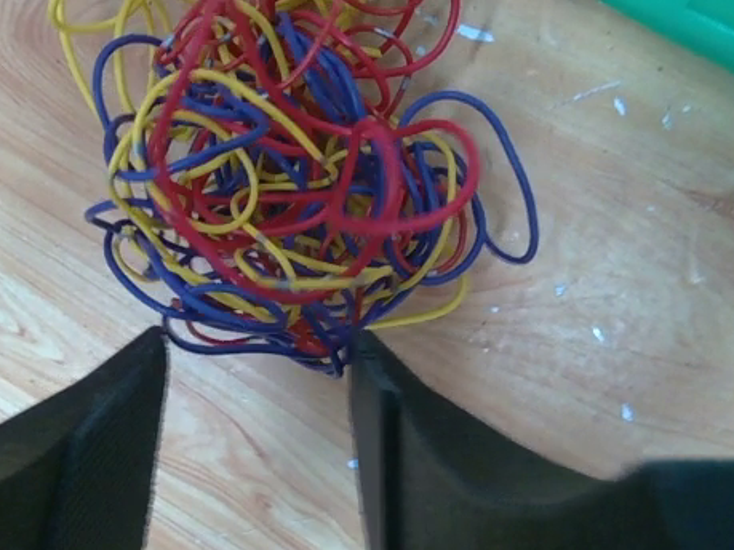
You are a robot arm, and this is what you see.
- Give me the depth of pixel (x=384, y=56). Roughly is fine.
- Roughly 170 mm from the viewpoint.
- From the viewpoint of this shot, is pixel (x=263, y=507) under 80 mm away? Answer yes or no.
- no
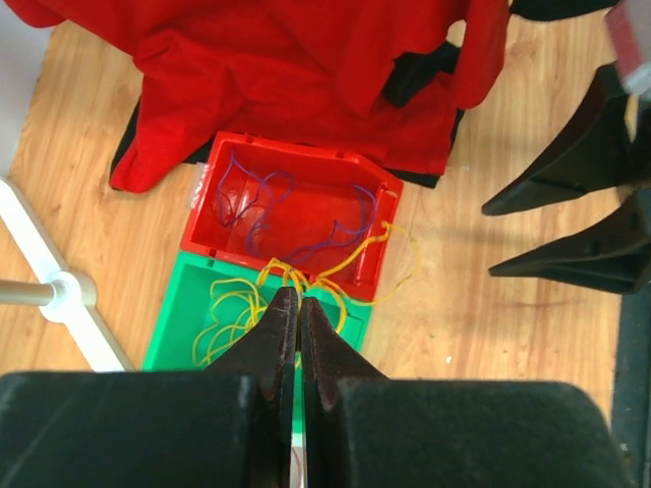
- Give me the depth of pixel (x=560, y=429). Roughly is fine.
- Roughly 33 mm from the viewpoint.
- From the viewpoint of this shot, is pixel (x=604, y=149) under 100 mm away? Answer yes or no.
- no
